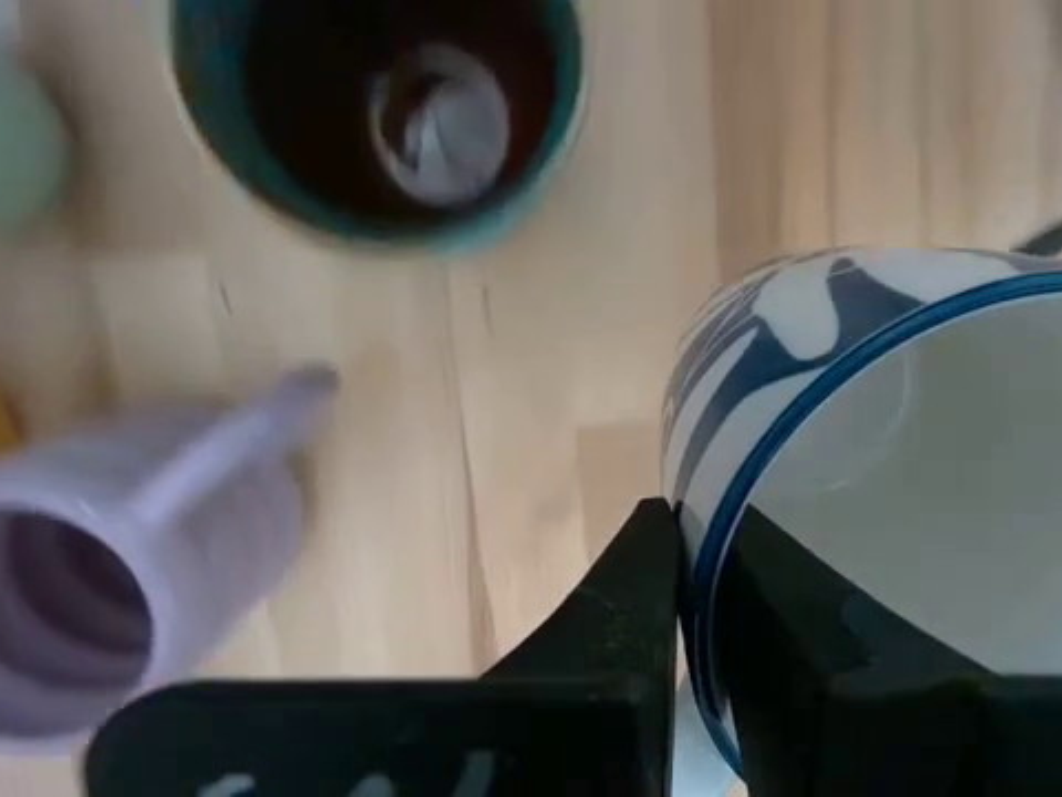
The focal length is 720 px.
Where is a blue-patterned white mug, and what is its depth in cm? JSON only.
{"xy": [1032, 432], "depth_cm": 13.0}
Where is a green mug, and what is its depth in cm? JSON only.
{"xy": [383, 109], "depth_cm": 26.6}
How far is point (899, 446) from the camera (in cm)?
15.3
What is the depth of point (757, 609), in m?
0.077
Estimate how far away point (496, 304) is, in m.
0.293
